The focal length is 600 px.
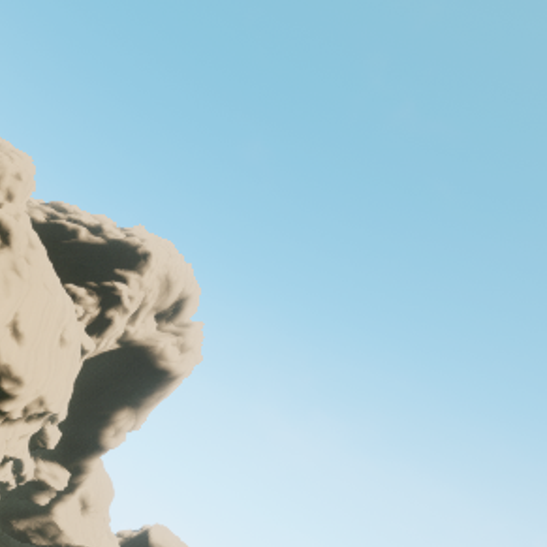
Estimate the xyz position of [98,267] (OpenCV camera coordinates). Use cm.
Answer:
(-1799, -57, 5863)

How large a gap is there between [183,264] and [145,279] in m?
9.55

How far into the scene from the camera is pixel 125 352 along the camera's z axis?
6468 cm

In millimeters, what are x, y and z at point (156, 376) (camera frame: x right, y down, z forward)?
(-14065, 12116, 68887)

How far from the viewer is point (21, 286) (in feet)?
116

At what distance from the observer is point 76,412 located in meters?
65.4

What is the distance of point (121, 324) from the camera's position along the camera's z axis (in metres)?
59.8

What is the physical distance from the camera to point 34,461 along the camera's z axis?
6206 centimetres

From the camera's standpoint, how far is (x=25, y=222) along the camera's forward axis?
41365 mm

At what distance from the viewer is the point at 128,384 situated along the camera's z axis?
68.0m

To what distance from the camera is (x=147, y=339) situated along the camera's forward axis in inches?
2629

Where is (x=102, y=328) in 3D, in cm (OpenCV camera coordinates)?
(-1735, 545, 5776)

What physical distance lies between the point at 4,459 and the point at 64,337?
30.4 feet

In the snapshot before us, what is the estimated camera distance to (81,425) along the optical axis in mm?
67343
